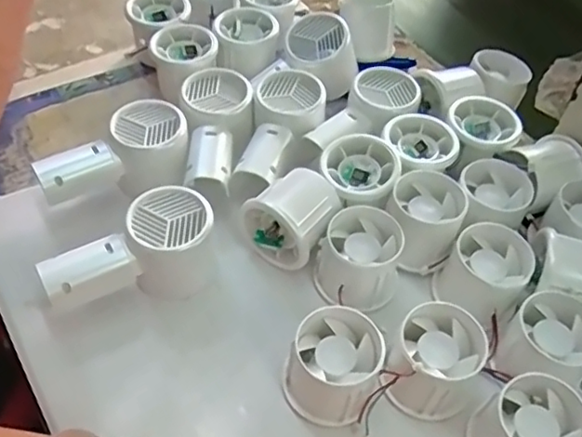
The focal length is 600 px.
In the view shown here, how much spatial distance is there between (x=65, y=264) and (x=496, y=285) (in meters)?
0.274

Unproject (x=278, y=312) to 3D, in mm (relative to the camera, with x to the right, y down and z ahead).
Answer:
(-8, 63, 403)

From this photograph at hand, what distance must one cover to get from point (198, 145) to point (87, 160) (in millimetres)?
79

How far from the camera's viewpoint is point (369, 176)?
433 mm

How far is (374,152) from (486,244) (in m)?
0.105

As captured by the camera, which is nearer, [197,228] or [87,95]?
[197,228]

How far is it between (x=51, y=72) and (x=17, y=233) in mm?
187

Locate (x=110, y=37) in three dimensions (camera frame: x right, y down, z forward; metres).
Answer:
(-0.180, -0.180, 0.600)

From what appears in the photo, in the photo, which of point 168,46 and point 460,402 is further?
point 168,46

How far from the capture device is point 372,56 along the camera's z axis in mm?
562

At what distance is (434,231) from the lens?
408 mm

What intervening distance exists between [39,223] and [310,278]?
0.201 metres

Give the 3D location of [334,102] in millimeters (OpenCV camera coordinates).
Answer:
(37, -100, 517)

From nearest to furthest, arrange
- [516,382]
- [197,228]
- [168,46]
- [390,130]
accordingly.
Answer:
[516,382] → [197,228] → [390,130] → [168,46]

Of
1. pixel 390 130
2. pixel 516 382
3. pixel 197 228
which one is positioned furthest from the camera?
pixel 390 130

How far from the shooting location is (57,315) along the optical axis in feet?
1.297

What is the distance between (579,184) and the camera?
439 millimetres

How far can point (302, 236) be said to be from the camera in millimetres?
401

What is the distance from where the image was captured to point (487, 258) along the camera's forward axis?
0.397 meters

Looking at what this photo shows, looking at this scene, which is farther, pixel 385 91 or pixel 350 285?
pixel 385 91

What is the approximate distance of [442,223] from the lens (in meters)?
0.407

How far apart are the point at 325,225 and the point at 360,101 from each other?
5.13 inches

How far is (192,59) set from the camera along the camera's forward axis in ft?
1.649
